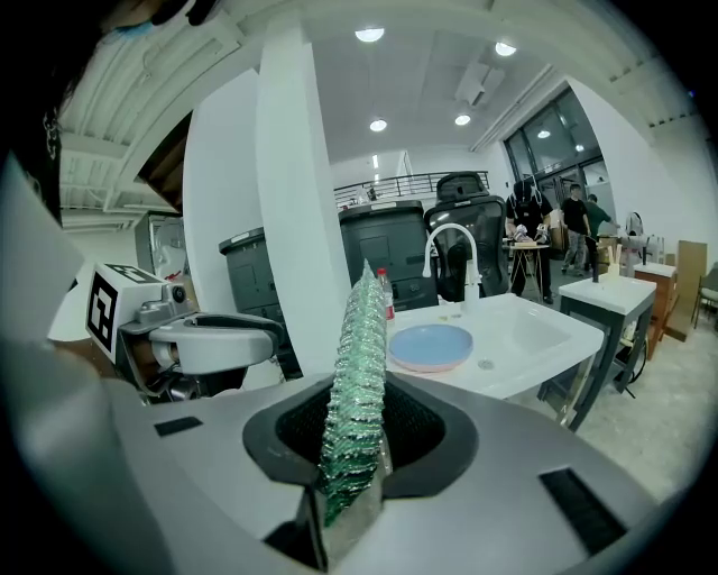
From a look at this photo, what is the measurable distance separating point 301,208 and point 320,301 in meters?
0.300

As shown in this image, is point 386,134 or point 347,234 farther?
point 386,134

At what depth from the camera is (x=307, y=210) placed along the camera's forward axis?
18.81 inches

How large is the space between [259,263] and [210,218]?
0.576m

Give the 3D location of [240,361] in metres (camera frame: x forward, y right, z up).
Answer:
(0.101, -0.086, -0.052)

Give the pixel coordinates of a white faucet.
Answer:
[472,274]

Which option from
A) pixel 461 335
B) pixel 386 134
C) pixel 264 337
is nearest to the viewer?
pixel 264 337

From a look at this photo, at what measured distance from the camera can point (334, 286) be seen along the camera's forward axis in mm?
523

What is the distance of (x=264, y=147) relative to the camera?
44.6 centimetres

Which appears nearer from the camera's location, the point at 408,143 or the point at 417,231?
the point at 417,231

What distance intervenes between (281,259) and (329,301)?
0.210 metres

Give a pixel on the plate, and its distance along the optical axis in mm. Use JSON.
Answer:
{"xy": [430, 345], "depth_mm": 503}

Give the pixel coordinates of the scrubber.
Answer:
(357, 359)

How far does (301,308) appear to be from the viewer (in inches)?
21.54

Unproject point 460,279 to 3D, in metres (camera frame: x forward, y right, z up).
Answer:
(1.050, 0.670, 0.063)

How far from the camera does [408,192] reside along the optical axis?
5.551m

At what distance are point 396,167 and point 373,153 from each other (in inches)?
39.68

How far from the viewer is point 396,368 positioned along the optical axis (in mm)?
413

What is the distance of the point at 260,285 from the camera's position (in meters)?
0.898

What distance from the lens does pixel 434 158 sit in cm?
501.6
